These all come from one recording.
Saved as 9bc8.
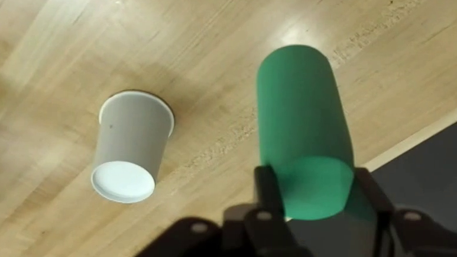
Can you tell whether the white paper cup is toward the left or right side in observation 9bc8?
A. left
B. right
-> A. left
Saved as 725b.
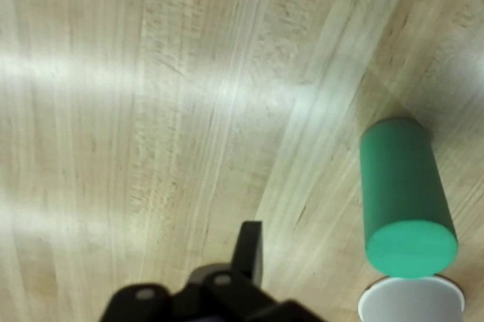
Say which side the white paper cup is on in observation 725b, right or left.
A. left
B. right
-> B. right
